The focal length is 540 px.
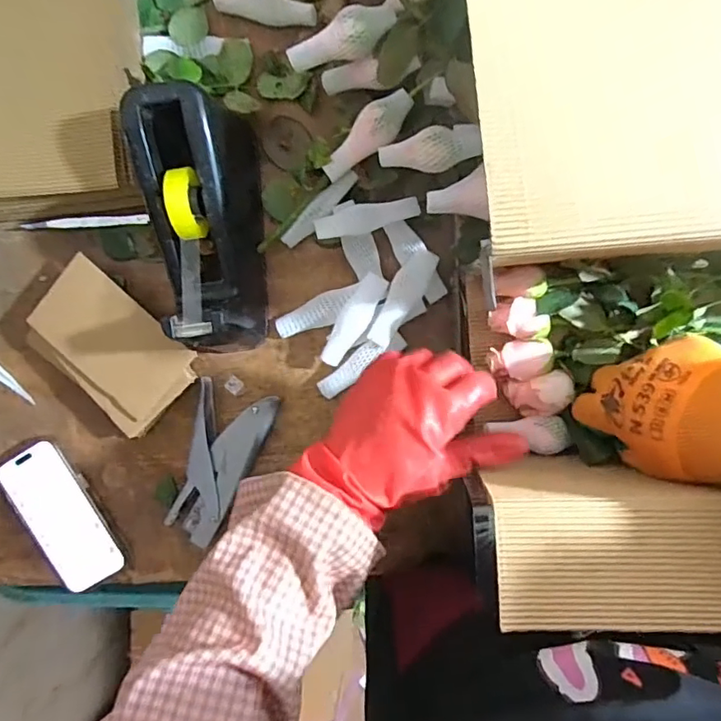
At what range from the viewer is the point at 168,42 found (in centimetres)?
47.3

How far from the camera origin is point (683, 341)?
0.33m

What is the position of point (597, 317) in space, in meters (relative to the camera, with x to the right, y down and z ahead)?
(0.173, -0.031, 0.391)

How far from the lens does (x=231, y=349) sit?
1.624 ft

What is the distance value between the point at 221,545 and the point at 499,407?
0.730 ft

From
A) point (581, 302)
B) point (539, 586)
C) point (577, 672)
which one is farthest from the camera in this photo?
point (581, 302)

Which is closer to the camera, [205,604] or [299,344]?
[205,604]

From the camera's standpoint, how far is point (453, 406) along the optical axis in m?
0.34

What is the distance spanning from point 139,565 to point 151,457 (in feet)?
0.35

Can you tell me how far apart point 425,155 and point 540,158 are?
13.7cm

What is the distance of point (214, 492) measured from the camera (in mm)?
490

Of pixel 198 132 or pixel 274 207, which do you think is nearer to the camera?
pixel 198 132

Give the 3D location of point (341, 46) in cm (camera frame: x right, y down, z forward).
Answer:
(-1.4, -23.5, 40.2)

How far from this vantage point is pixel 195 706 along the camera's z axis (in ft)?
0.95

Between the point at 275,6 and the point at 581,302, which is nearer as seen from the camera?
the point at 581,302

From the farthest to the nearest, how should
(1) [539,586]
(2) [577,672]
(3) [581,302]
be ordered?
1. (3) [581,302]
2. (1) [539,586]
3. (2) [577,672]

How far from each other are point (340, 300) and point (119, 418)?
227 mm

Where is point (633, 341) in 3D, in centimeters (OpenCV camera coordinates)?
(19.9, -1.4, 39.1)

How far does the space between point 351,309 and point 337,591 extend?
220 mm

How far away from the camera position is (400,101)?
41.5 centimetres

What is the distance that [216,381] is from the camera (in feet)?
1.69

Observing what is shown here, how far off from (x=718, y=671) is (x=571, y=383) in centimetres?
18.6

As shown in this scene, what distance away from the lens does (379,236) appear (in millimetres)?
479
